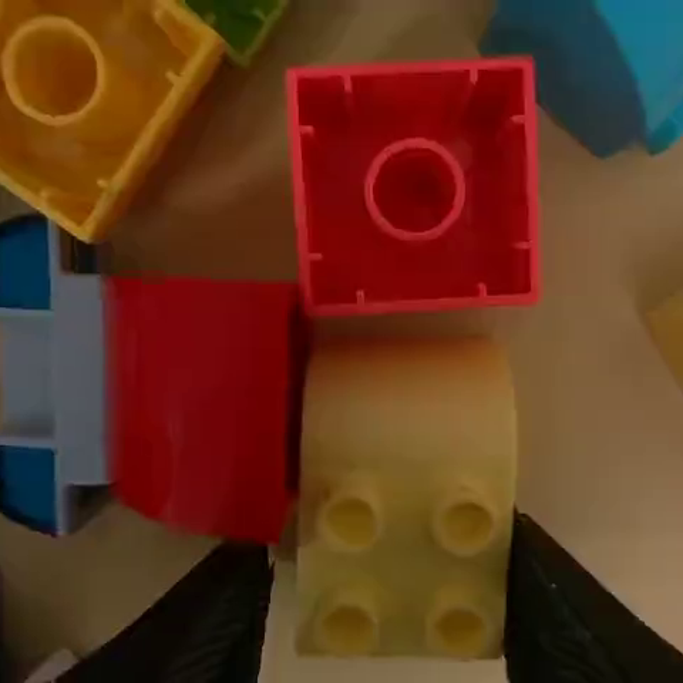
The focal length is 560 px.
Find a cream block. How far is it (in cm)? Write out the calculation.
Location: (406, 456)
Endpoints: (398, 656), (411, 340)
Size in pixels = √((411 − 398)² + (656 − 340)²) = 316 px
Physical size ≈ 4.7 cm
Depth = focal length × physical size ÷ size in pixels = 560 × 4.7 ÷ 316 = 8.3 cm
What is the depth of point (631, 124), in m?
0.081
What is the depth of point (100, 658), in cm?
5.5
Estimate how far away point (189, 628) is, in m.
0.060
